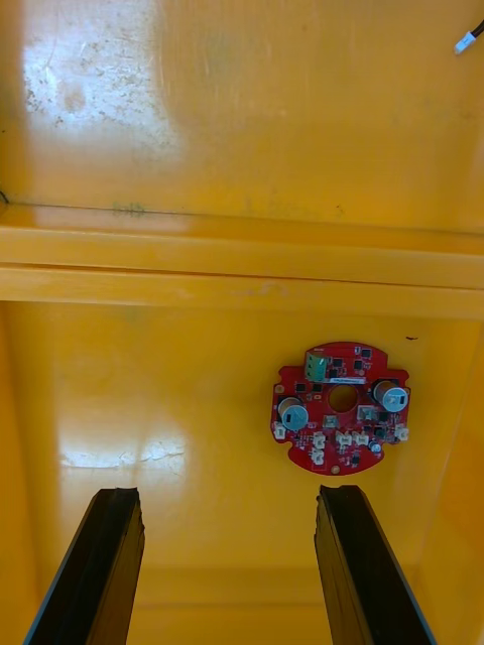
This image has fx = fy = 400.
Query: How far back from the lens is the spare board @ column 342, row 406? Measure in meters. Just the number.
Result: 0.261
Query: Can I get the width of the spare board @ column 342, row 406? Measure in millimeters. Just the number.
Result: 90
